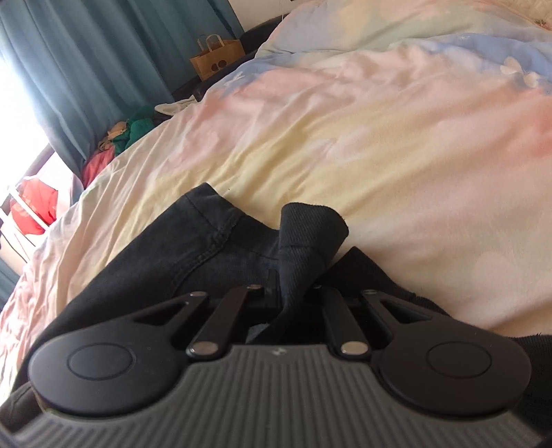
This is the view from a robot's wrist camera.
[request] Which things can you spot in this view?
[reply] I can see a black gripper, a dark garment, pastel bedding, a blue-grey curtain, a brown item with a handle, and some red and green items.
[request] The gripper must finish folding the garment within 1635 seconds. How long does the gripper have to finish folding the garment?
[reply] It has 1635 seconds to finish folding the garment.
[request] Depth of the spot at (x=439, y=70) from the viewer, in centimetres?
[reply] 22.9 centimetres.
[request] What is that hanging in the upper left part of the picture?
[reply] A blue-grey curtain
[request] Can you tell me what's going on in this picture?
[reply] A black gripper is at a dark piece of clothing lying on a bed with pastel, tie-dye-like bedding, with a curtain in the background.
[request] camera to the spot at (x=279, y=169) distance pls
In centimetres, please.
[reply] 25.1 centimetres.
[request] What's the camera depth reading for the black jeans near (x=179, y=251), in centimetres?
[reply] 21.7 centimetres.
